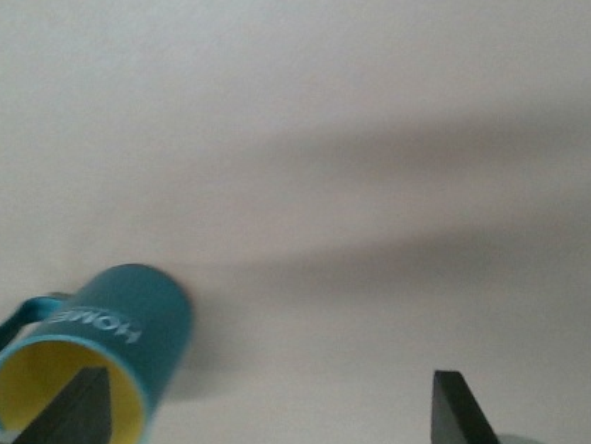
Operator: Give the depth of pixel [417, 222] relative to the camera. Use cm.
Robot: Its depth is about 32.9 cm.
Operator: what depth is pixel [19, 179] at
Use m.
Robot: Approximately 0.347 m.
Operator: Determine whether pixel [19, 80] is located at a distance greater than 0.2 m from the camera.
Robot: yes
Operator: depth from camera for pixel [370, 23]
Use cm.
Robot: It's roughly 29.6 cm from the lens.
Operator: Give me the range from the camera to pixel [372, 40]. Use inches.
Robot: Looks like 11.8 in.
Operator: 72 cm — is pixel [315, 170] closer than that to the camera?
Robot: yes
